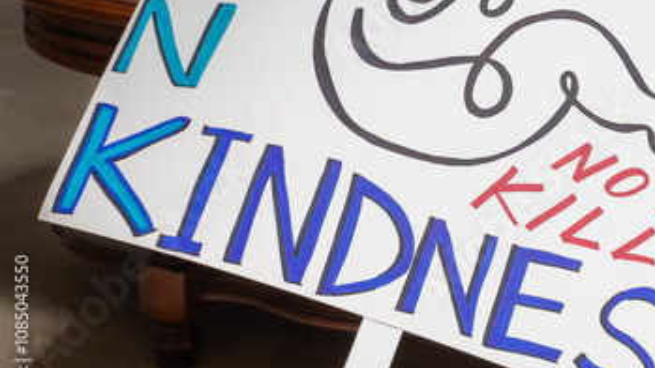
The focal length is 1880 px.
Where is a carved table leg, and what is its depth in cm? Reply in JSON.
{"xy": [169, 316], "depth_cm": 226.2}
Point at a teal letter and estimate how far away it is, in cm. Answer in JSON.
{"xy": [106, 166], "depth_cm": 182.5}
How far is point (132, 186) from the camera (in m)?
1.806
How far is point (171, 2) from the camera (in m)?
1.900
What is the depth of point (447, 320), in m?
1.719
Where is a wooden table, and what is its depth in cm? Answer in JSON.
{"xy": [169, 288], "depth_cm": 225.1}
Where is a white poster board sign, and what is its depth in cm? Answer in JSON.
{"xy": [500, 83], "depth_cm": 179.4}
